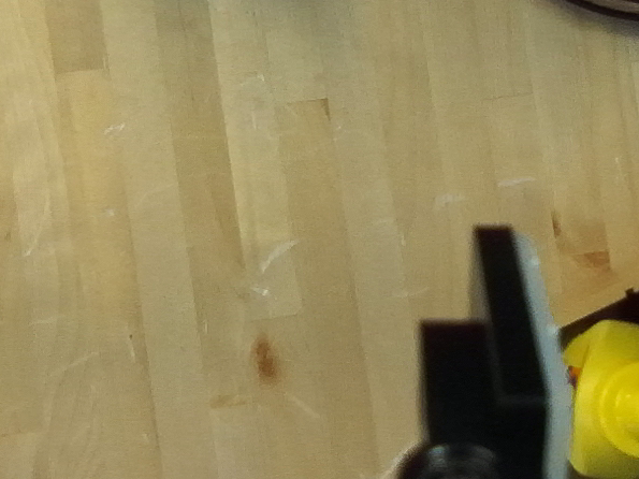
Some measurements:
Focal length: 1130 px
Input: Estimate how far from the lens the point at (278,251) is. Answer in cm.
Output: 60.2
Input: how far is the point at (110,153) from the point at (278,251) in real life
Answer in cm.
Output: 10.3
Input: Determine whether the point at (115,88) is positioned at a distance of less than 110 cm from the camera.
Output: yes
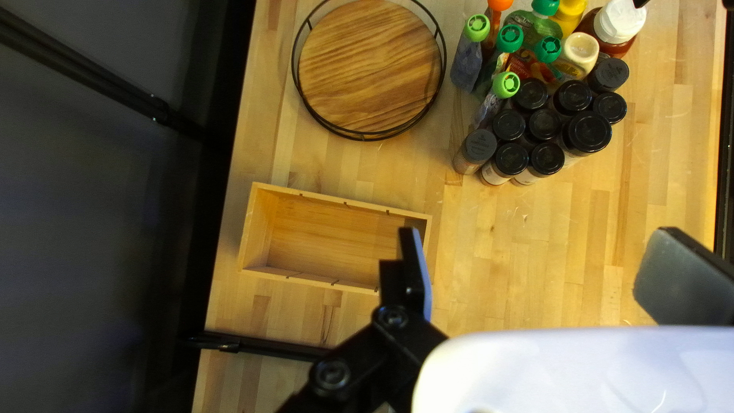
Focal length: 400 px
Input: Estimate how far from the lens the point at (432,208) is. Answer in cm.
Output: 63.9
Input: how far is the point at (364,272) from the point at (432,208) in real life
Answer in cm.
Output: 14.9
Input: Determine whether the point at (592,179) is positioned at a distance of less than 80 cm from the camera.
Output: yes
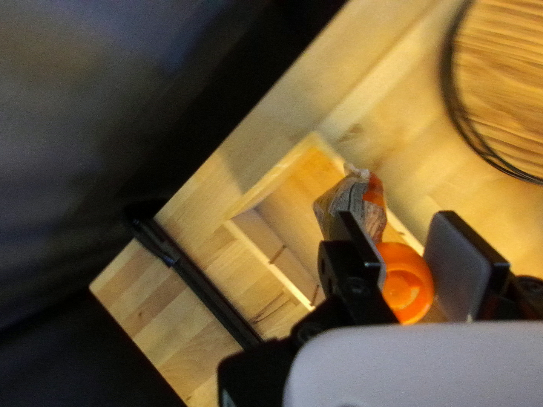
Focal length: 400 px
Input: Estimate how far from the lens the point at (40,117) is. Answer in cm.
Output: 43.5
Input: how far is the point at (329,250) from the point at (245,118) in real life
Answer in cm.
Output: 37.6
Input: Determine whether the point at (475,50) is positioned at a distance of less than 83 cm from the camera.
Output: yes
